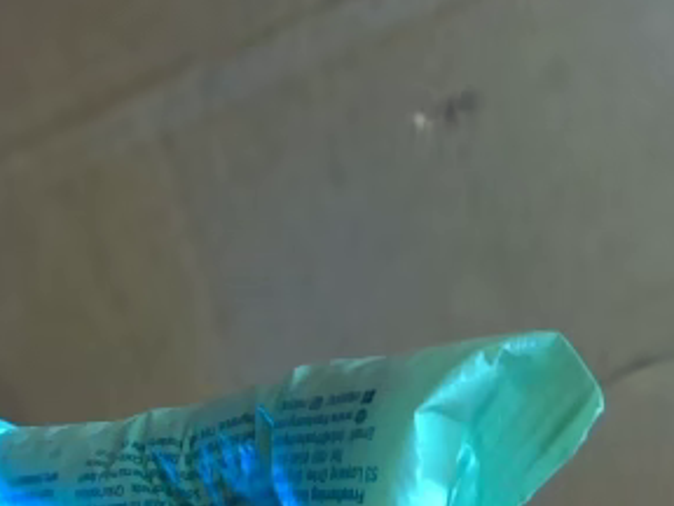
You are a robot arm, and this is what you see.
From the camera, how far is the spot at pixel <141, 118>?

25.0 cm from the camera.

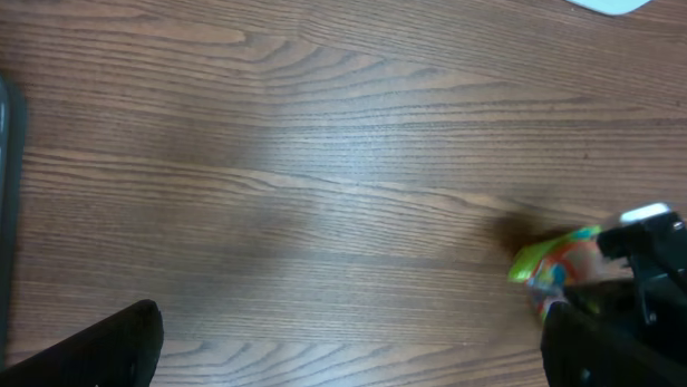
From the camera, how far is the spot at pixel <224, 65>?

32.4 cm from the camera.

